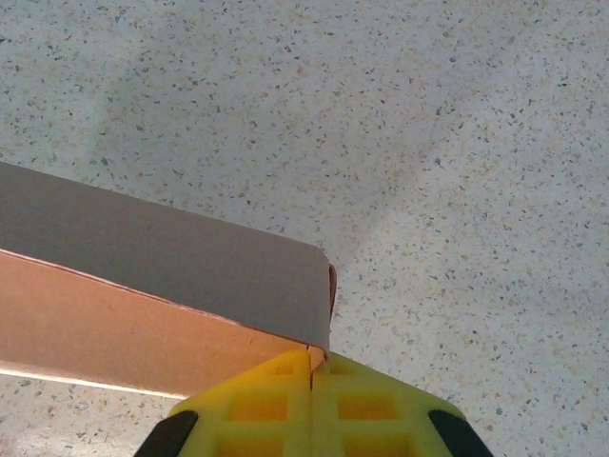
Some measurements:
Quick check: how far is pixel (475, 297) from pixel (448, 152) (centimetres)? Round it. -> 9 cm.
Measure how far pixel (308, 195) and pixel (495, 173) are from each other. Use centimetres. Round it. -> 11 cm.
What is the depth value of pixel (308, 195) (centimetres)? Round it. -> 21 cm.
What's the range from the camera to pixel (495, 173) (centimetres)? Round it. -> 22 cm.
